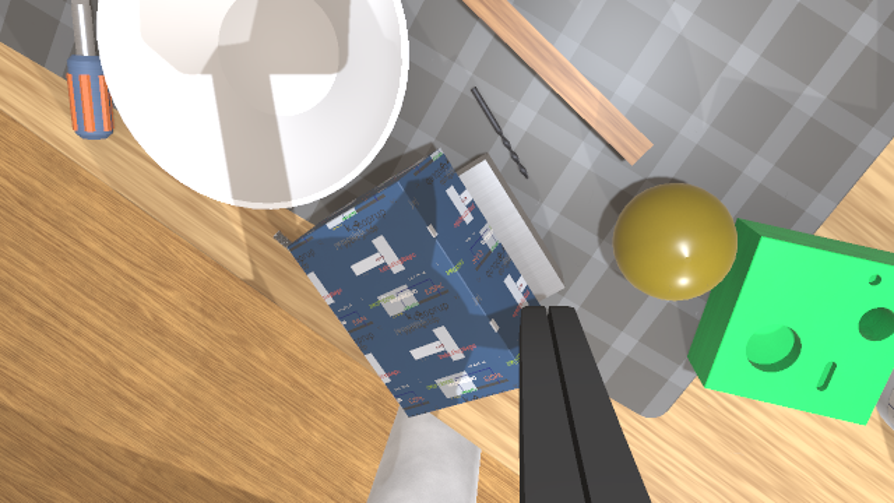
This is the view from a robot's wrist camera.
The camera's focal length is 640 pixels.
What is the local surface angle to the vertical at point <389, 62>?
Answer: about 45 degrees
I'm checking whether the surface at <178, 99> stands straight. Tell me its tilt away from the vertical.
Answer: about 48 degrees
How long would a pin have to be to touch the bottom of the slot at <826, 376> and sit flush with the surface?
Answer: about 0.4 centimeters
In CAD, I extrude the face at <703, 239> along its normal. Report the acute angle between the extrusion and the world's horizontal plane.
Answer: about 67 degrees
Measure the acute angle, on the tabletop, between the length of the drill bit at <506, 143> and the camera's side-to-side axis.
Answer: about 57 degrees
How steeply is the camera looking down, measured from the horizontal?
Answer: about 72 degrees
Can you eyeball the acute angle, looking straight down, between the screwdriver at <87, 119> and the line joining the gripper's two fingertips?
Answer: about 86 degrees
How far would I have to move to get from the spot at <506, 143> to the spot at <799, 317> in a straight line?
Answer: about 17.8 centimeters
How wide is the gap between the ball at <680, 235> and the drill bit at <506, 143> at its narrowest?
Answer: about 5.4 centimeters
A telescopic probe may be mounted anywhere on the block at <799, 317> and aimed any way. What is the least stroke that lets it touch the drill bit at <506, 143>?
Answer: about 11.8 centimeters
